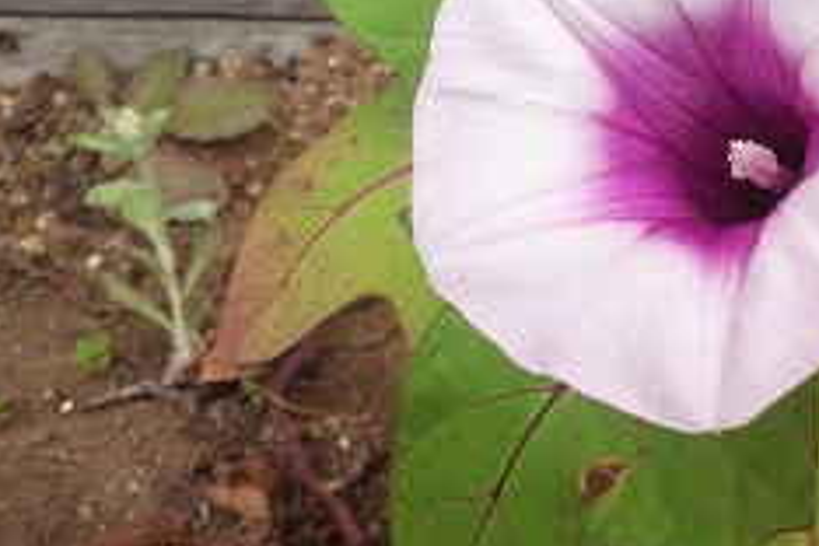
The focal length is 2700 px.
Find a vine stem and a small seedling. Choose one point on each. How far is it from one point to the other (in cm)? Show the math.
Vine stem: at (330, 495), depth ≈ 37.6 cm
Small seedling: at (155, 232), depth ≈ 38.2 cm
Offset in the image plane ≈ 4.4 cm
Depth offset = 38.2 - 37.6 = 0.6 cm
Total distance = √(offset in the image plane² + depth offset²) = √(4.4² + 0.6²) = 4.4 cm
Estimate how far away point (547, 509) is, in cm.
28.7
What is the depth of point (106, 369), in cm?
39.8
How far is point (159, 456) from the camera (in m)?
0.389
